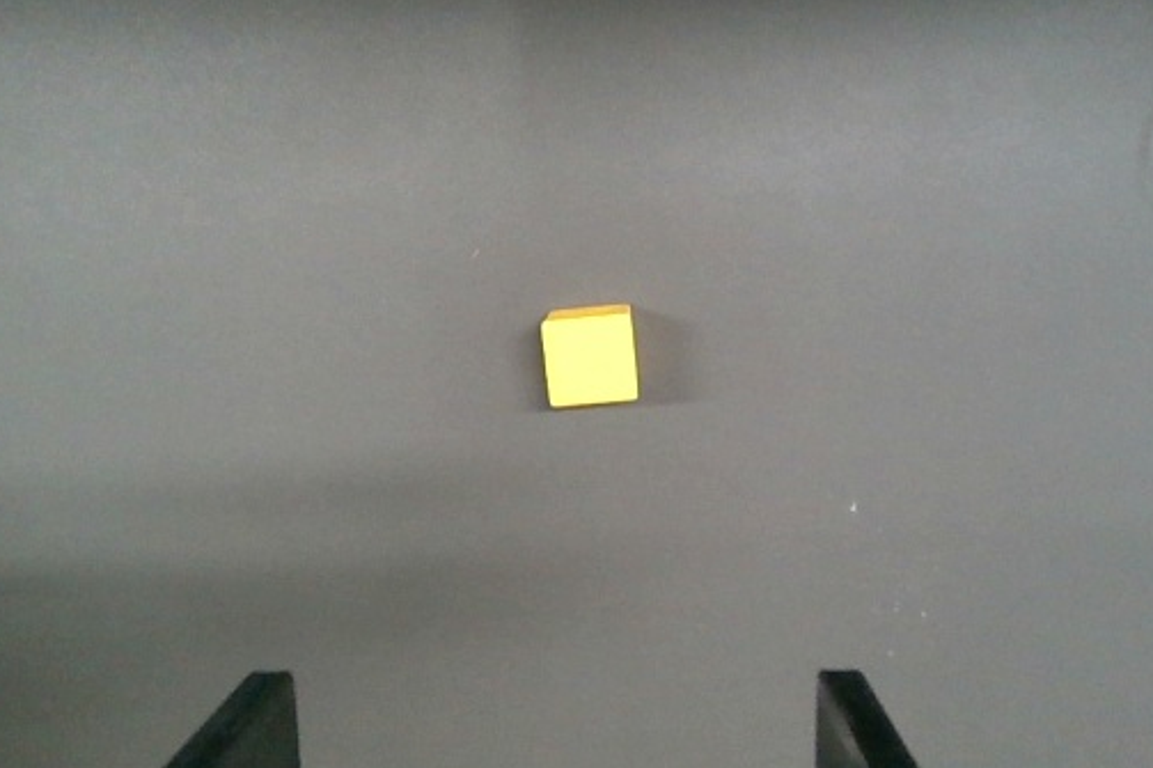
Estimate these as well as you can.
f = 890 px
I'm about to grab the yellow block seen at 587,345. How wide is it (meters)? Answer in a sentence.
A gripper closing on the yellow block seen at 587,345 needs an opening of about 0.049 m.

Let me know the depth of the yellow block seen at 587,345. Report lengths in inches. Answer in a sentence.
The camera sees the yellow block seen at 587,345 at a depth of 19.7 in.

